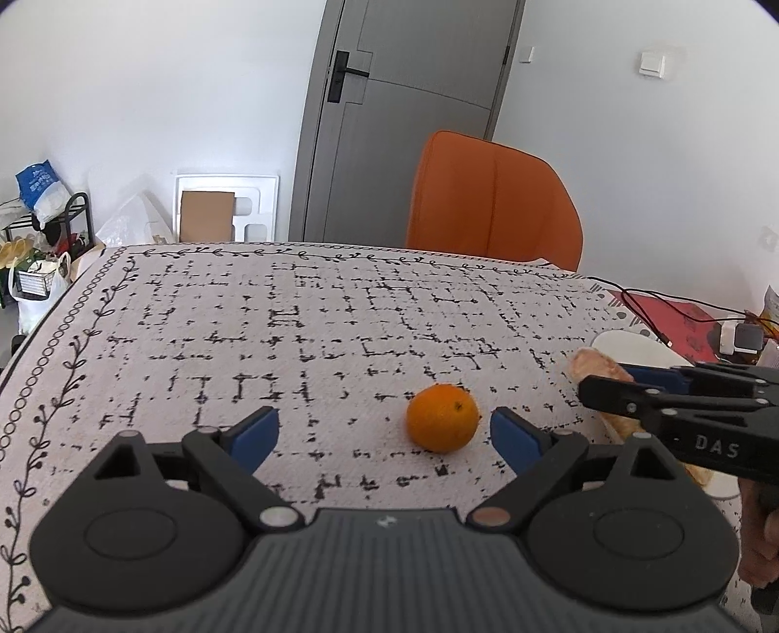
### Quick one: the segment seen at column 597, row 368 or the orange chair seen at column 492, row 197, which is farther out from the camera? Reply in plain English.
Comparing the orange chair seen at column 492, row 197 with the segment seen at column 597, row 368, the object at greater depth is the orange chair.

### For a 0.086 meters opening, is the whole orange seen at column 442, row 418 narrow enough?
Yes.

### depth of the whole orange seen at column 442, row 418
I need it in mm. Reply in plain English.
The z-distance from the camera to the whole orange seen at column 442, row 418 is 191 millimeters.

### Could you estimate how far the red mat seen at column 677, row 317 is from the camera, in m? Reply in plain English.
The red mat seen at column 677, row 317 appears at a camera distance of 0.534 meters.

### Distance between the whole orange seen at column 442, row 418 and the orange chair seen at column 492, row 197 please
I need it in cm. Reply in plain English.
Straight-line distance, the whole orange seen at column 442, row 418 to the orange chair seen at column 492, row 197: 67.7 centimeters.

